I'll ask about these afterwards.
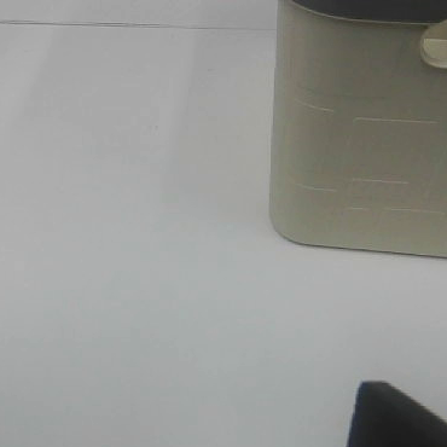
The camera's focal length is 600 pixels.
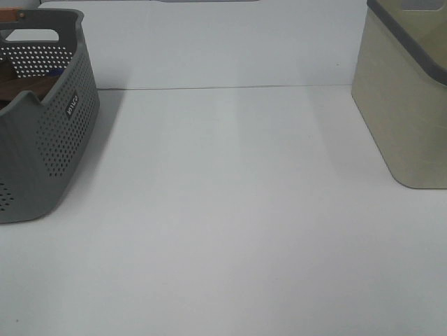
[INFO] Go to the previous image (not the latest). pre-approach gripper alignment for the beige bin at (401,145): Right 153 millimetres / up 10 millimetres
